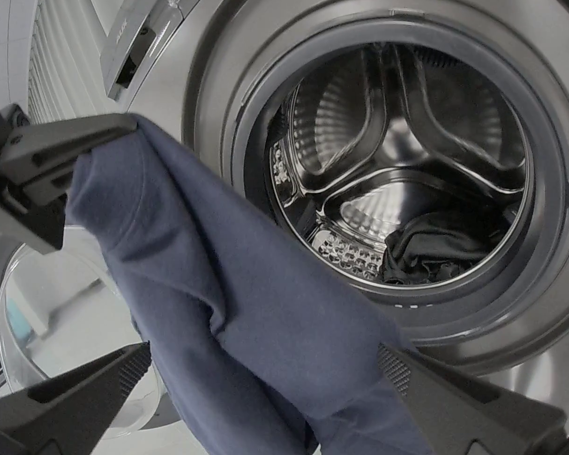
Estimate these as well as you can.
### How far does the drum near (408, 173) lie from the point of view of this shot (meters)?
approximately 0.435 metres

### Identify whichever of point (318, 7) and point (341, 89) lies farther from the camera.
point (341, 89)

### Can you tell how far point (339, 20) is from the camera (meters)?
approximately 0.137 metres

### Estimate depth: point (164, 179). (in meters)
approximately 0.100 metres

